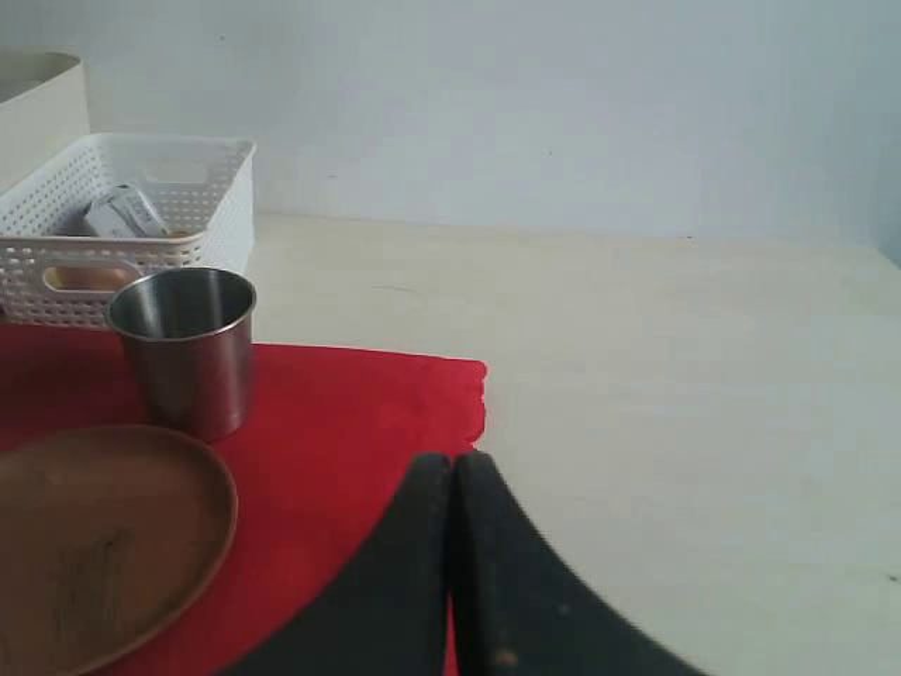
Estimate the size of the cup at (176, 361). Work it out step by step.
Real span ≈ 9.2 cm
Opposite edges: (173, 427), (182, 268)
Span in pixels = sqrt((182 - 173)^2 + (427 - 268)^2) = 159 px
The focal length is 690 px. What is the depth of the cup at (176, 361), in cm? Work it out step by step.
Depth = focal length * real span / span in pixels = 690 * 9.2 / 159 = 39.9 cm
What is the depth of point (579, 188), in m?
0.667
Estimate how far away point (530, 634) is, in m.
0.067
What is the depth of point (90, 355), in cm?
44.7
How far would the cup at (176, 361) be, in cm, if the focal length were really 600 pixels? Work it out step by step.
Depth = focal length * real span / span in pixels = 600 * 9.2 / 159 = 34.7 cm
